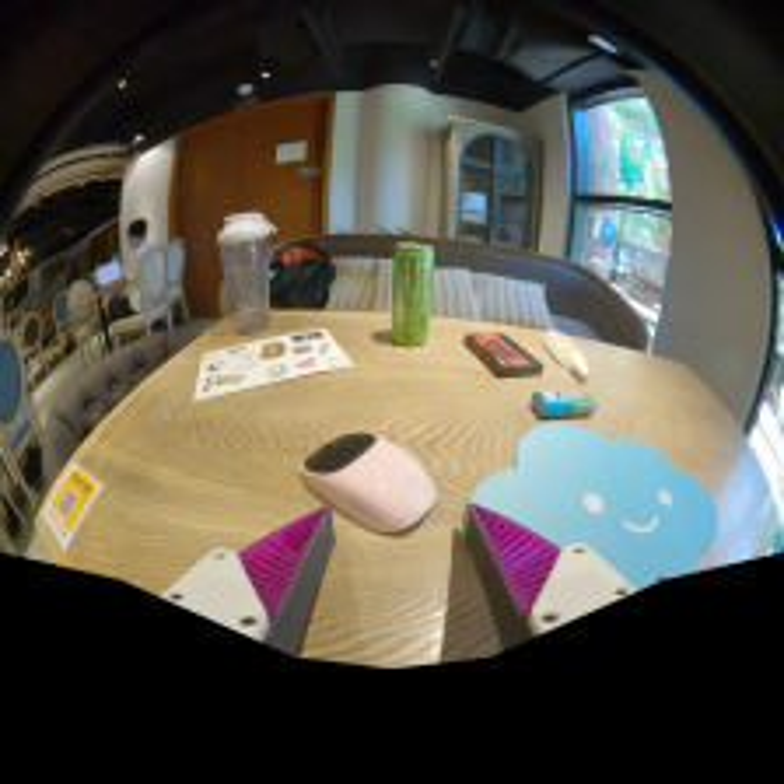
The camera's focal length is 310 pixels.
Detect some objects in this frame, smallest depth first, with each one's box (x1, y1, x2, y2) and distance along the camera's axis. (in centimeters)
1. pink computer mouse: [301, 434, 438, 532], 20.0 cm
2. blue battery: [532, 392, 598, 416], 30.5 cm
3. green beverage can: [392, 242, 434, 346], 39.6 cm
4. clear plastic bottle: [217, 214, 276, 336], 40.8 cm
5. black red box: [466, 332, 542, 378], 41.5 cm
6. white sticker sheet: [196, 329, 354, 402], 41.8 cm
7. white plastic tube: [542, 329, 592, 382], 44.3 cm
8. striped cushion: [472, 273, 553, 329], 115.1 cm
9. striped cushion: [374, 259, 480, 318], 117.0 cm
10. striped cushion: [326, 256, 378, 312], 126.4 cm
11. black backpack: [270, 242, 336, 308], 129.2 cm
12. white chair: [108, 245, 172, 346], 181.0 cm
13. white chair: [164, 238, 189, 329], 220.5 cm

